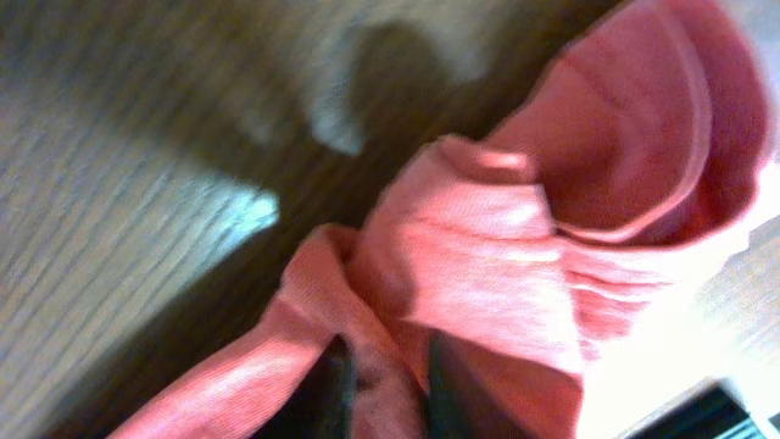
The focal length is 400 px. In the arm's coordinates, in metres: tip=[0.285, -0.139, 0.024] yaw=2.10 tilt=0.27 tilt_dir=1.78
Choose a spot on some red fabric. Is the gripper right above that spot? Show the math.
Red fabric: at (549, 223)
Where the gripper would land: (385, 363)
Gap right in the picture ~ 0.035 m
Gap up in the picture ~ 0.034 m
Picture right, in the arm's axes = (cos(yaw), sin(yaw)) = (cos(2.10), sin(2.10)) = (-0.505, 0.863)
Picture up, in the arm's axes = (-sin(yaw), cos(yaw)) = (-0.863, -0.505)
Move = gap right * picture right + gap up * picture up = 0.035 * (-0.505, 0.863) + 0.034 * (-0.863, -0.505) = (-0.047, 0.013) m
New position = tip + move = (0.285, -0.139) + (-0.047, 0.013) = (0.238, -0.126) m
Length of the move = sqrt((-0.047)**2 + 0.013**2) = 0.049 m
Lined up (within 0.02 m)? 0.049 >= 0.02, so no
